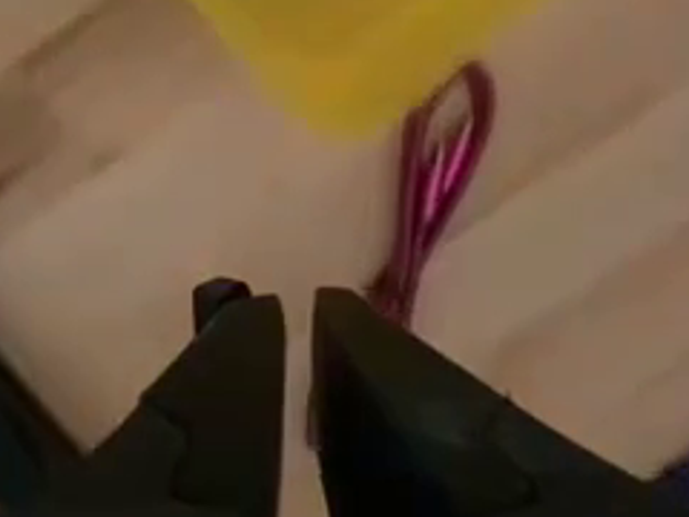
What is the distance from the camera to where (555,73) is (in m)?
0.334

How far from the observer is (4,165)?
310 mm

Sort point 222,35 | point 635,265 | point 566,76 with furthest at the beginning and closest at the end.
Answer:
1. point 635,265
2. point 566,76
3. point 222,35

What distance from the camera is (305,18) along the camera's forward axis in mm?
310

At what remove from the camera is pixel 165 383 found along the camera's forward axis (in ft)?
0.257

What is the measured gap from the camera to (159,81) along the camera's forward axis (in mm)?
310

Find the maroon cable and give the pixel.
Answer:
(432,193)

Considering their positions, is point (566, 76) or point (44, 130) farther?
point (566, 76)

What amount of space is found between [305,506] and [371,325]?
30.5cm

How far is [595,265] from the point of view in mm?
365

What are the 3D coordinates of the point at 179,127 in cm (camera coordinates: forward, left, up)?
(31.7, 5.8, 4.6)

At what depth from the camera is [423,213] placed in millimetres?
339

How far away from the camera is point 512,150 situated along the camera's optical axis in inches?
13.49

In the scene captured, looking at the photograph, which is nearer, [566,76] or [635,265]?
[566,76]

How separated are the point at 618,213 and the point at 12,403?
9.16 inches

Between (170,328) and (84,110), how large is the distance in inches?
3.46

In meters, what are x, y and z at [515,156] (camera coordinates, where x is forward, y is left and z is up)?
(0.343, -0.060, 0.037)

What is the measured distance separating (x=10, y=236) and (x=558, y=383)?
21.7cm
